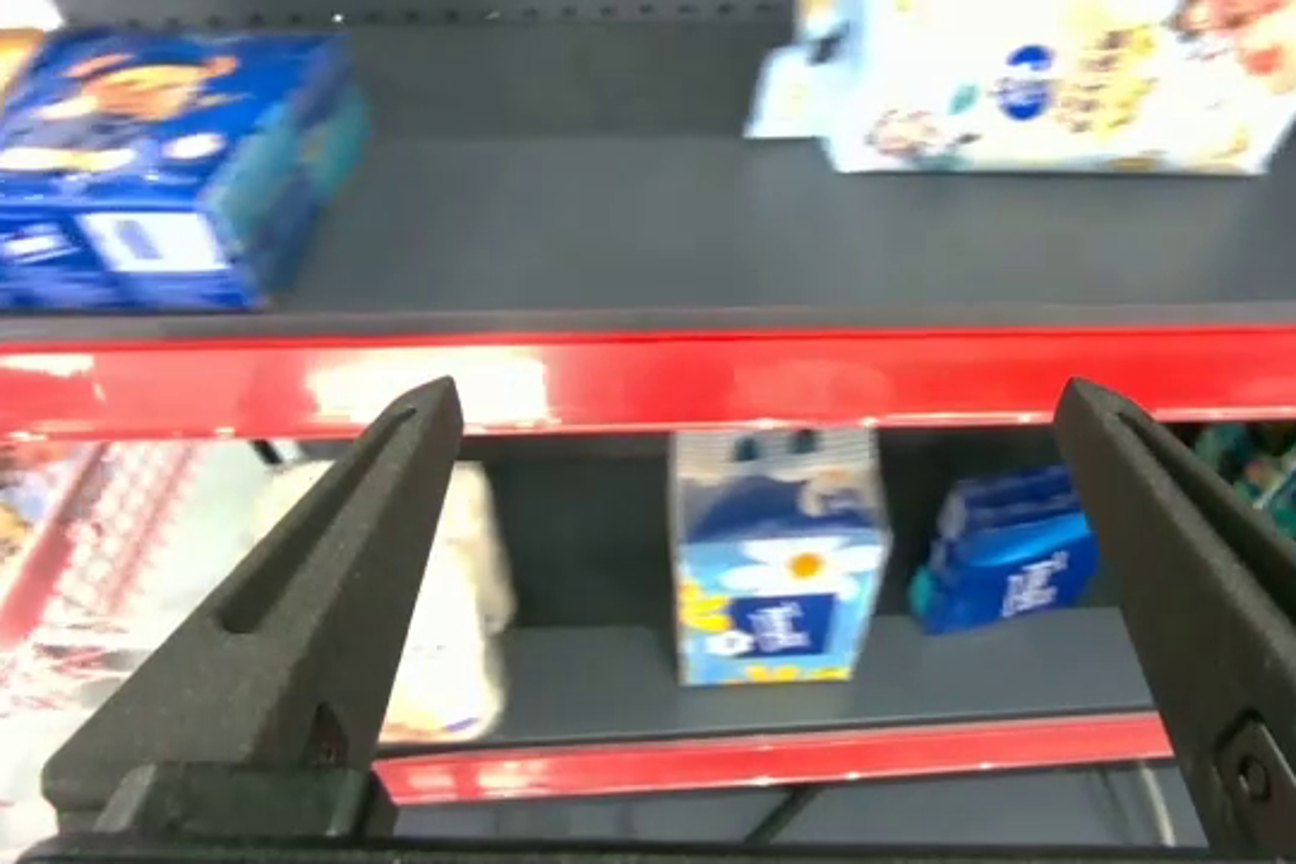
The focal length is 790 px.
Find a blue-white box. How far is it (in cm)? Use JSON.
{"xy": [774, 577], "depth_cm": 51.3}
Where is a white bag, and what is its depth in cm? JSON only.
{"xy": [442, 603], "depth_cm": 50.3}
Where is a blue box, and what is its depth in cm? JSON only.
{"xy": [133, 157], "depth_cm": 27.3}
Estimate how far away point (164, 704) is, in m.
0.069
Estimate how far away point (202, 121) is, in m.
0.292
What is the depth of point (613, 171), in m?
0.369
